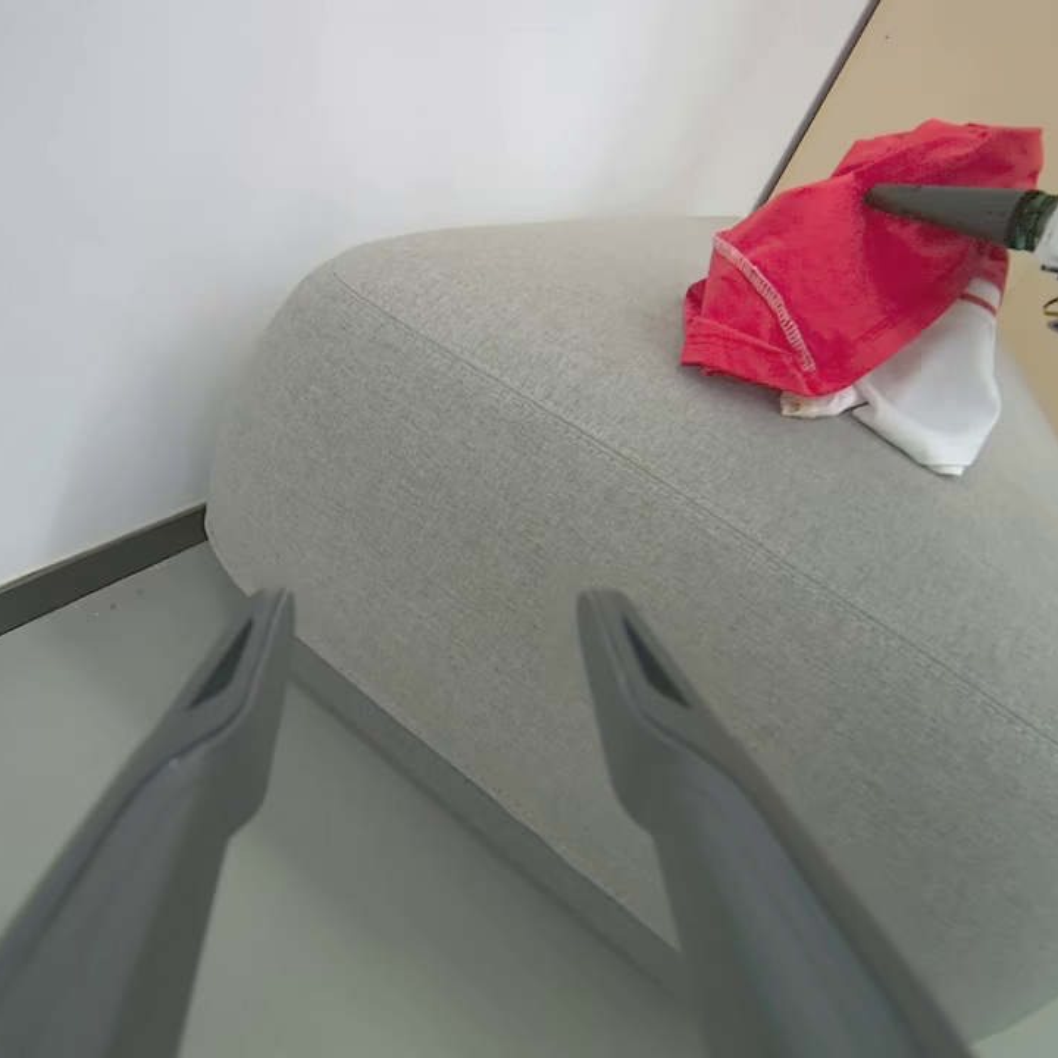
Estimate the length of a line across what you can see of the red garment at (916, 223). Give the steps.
Actual size ~ 20.3 cm
Endpoints: (697, 367), (1041, 142)
Size in pixels = sqrt((1041 - 697)**2 + (367 - 142)**2) = 411 px
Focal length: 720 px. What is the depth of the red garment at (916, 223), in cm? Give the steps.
Depth = focal length * actual size / size in pixels = 720 * 20.3 / 411 = 35.6 cm
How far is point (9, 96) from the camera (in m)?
0.32
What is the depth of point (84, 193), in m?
0.38
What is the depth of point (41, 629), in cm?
53.3
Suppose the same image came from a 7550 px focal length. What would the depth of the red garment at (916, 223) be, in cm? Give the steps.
Depth = focal length * actual size / size in pixels = 7550 * 20.3 / 411 = 372.9 cm
